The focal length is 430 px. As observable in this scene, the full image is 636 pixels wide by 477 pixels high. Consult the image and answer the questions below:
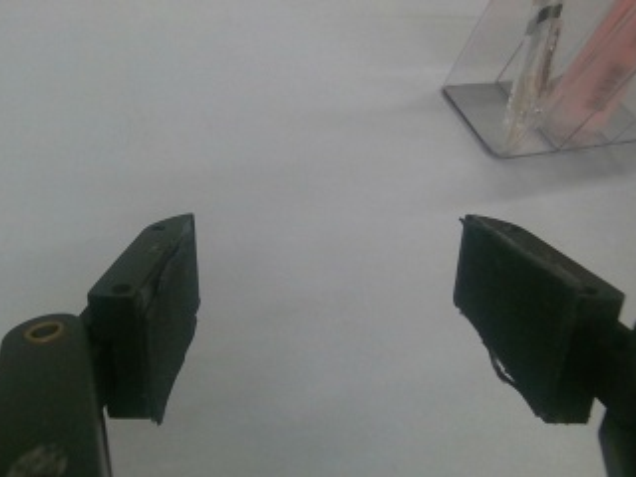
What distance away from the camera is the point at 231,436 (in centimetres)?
12.4

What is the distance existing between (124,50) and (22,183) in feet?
0.309

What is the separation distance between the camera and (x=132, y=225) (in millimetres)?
155

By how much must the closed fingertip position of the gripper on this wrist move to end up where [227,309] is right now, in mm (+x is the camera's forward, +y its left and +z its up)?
(34, 32, -22)

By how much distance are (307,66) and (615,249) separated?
0.177m

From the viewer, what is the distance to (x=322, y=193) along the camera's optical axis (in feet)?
0.611

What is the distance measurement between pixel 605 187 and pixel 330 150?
149mm

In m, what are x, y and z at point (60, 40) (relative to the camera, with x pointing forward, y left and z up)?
(0.203, 0.127, 0.098)

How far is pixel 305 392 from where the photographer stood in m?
0.136

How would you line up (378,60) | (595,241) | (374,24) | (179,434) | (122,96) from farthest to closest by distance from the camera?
(374,24) → (378,60) → (595,241) → (122,96) → (179,434)

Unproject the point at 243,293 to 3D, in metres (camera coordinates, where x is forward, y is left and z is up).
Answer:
(0.151, 0.027, -0.019)

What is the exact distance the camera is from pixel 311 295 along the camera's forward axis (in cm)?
15.7

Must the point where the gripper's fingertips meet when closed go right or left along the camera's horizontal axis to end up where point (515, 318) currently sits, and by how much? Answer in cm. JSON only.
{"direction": "right", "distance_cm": 3.8}

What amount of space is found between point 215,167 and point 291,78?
0.258ft

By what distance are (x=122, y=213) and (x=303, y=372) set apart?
88 mm

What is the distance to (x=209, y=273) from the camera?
0.152 m

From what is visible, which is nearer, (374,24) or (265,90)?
(265,90)

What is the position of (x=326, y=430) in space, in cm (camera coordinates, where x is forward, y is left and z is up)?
(13.1, -0.2, -5.8)

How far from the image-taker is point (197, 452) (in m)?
0.119

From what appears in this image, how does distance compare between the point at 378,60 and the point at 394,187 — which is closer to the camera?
the point at 394,187

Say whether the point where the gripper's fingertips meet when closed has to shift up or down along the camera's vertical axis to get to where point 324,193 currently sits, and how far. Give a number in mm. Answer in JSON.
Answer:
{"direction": "up", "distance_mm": 21}

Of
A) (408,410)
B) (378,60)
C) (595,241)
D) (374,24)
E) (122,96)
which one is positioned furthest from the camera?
(374,24)

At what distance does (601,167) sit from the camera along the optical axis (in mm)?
247

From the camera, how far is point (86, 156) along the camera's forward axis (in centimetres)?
16.7

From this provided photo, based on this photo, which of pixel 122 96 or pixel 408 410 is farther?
pixel 122 96

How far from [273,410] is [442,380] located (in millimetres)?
59

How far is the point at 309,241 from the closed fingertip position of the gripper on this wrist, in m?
0.059
